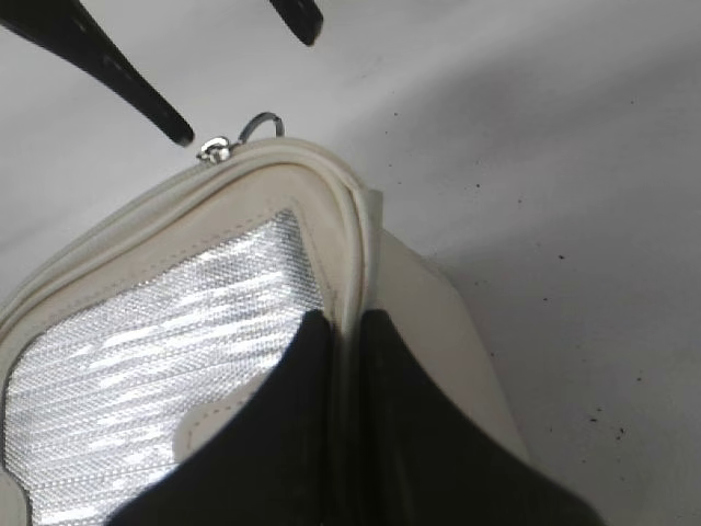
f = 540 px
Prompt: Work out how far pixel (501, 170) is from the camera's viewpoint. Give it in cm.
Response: 26

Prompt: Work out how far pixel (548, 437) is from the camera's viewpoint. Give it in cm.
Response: 22

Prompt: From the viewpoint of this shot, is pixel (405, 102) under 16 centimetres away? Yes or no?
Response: no

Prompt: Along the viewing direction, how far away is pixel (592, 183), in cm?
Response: 24

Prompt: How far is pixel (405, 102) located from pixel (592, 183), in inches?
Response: 4

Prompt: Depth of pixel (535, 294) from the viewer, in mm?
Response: 235

